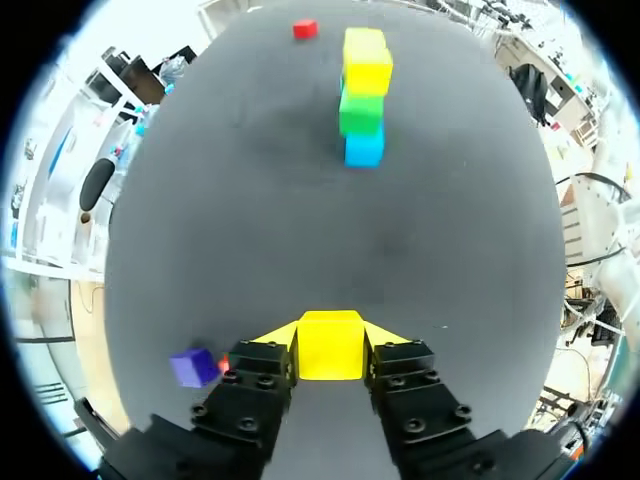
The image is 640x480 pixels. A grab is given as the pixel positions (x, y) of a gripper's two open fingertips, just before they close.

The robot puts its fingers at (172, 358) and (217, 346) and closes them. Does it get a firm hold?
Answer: Yes

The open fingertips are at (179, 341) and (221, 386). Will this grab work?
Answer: Yes

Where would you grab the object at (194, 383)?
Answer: [[192, 340], [205, 387]]

